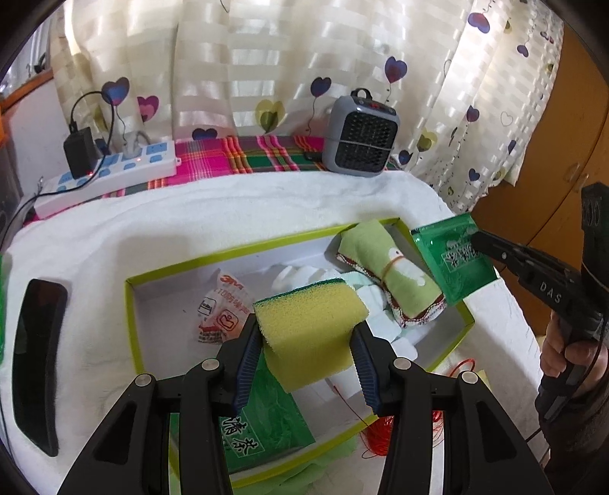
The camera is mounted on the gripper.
Query: Where in the image do you see the box, and how far from the camera (in mm)? Don't guess: give 'absent' if it isn't shown.
Result: (131, 305), 128 mm
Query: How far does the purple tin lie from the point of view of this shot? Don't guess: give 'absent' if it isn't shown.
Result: absent
Query: How far off is the yellow sponge from whoever took this picture? Don't guess: give 'absent' if it isn't shown.
Result: about 97 mm
